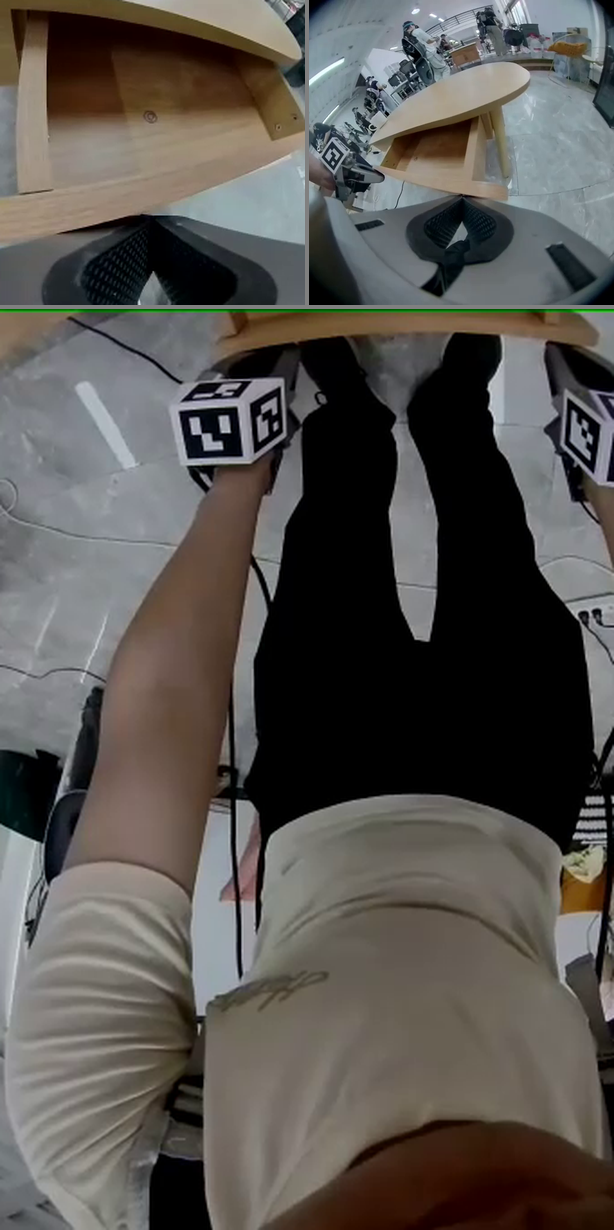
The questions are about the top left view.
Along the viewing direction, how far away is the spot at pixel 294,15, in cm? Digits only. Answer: 104
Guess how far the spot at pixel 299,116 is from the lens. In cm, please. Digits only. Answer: 28
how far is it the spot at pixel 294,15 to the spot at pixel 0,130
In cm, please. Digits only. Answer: 195
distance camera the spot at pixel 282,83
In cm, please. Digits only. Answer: 29
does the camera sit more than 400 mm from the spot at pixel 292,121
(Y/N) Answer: N
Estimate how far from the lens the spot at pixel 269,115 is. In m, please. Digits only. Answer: 0.32
